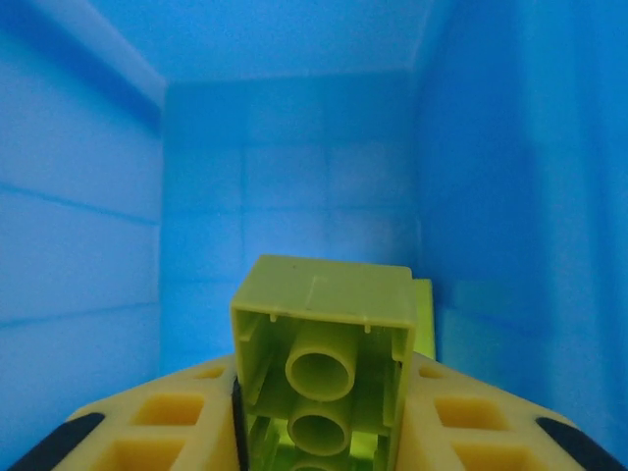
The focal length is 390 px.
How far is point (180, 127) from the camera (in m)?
0.191
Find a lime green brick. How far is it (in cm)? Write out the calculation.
Pixel: (324, 328)
Edge pixels: (237, 363), (410, 363)
Apparent size = 410 - 237 = 173 px
Real size ≈ 3.1 cm
Depth = focal length · real size / apparent size = 390 · 3.1 / 173 = 7.0 cm
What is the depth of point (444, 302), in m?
0.138
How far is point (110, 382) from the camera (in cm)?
15.0
